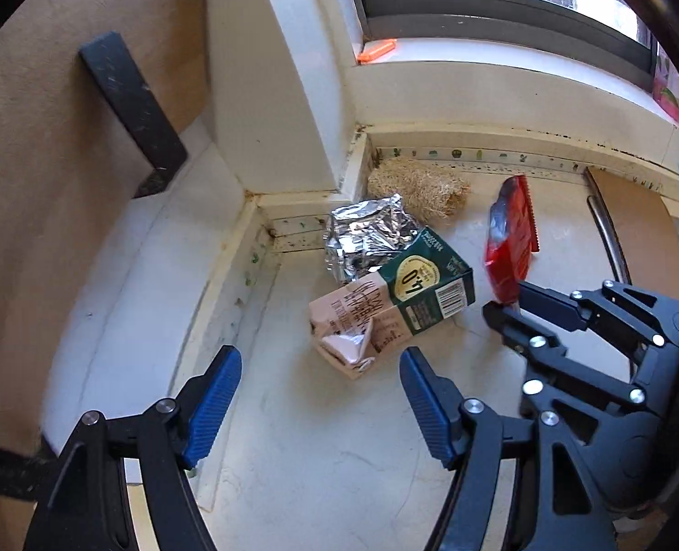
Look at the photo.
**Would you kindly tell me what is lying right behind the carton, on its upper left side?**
A crumpled piece of silver foil is lying right behind the carton.

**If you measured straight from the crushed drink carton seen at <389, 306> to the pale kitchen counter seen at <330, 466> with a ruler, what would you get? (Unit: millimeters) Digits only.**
107

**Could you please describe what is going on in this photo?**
Several discarded-looking items, including a carton, some crumpled foil and a shiny packet, lie in the corner of a pale surface beneath a window. Black robotic grippers reach in from the bottom and the right, and the one on the right is at the packet.

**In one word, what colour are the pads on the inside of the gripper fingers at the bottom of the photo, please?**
Blue

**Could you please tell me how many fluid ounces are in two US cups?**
There are 16 US fluid ounces in two US cups.

